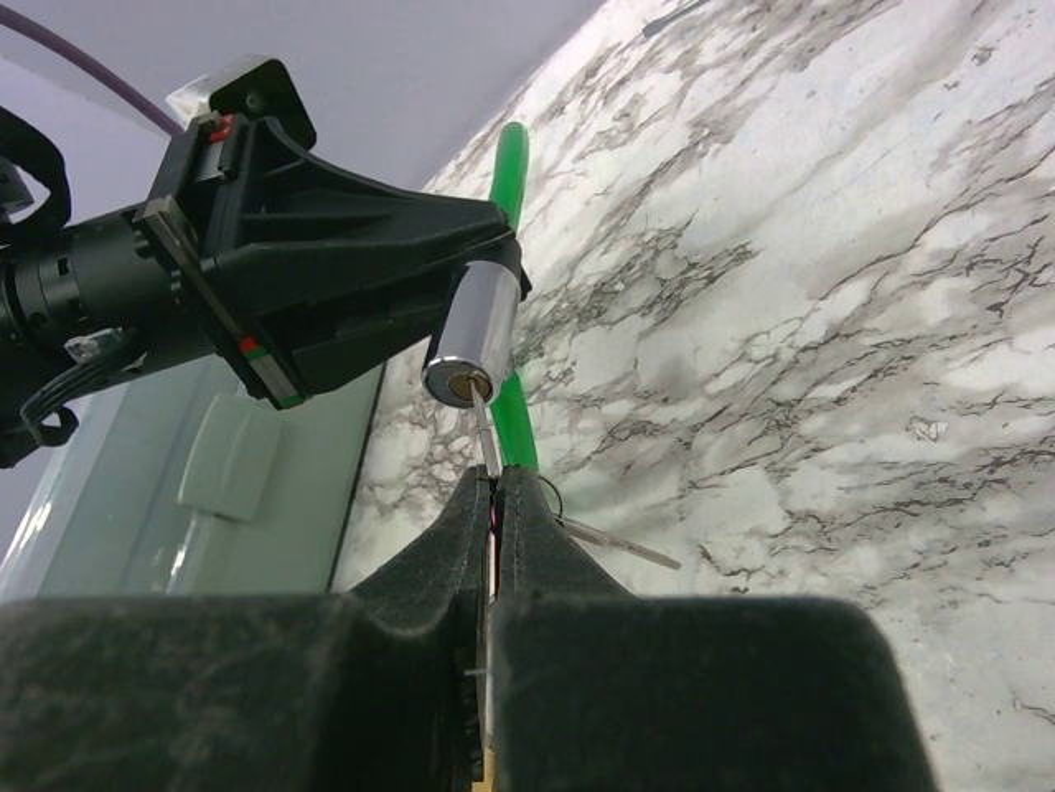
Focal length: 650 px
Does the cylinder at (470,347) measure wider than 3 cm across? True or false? False.
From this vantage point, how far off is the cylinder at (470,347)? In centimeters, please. 16.4 cm.
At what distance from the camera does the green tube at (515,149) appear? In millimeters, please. 251 mm.
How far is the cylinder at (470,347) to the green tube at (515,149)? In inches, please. 4.8 in.
